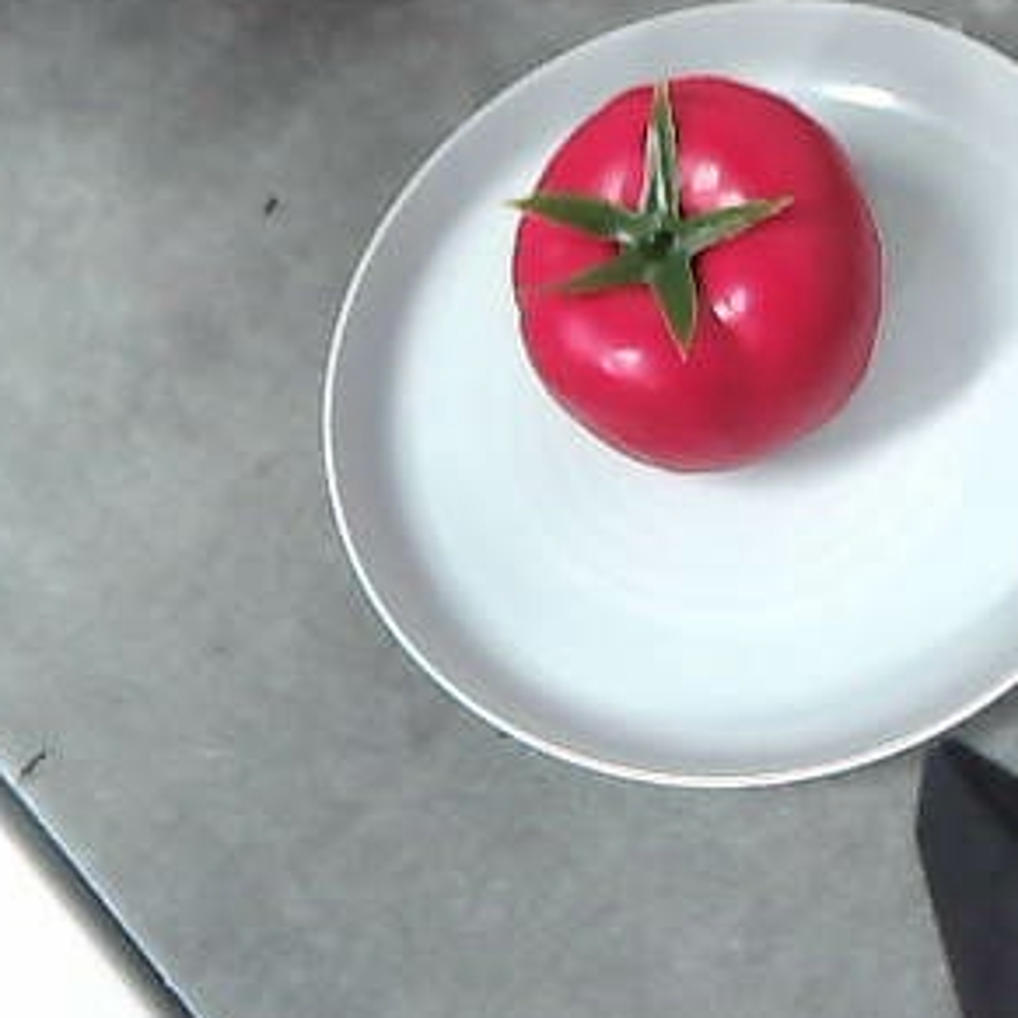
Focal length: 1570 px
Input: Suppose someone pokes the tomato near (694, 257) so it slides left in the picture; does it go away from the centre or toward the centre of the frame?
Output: Toward the centre
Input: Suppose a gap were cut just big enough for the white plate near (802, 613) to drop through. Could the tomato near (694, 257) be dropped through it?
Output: Yes
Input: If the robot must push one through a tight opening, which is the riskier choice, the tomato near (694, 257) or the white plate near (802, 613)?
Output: The white plate
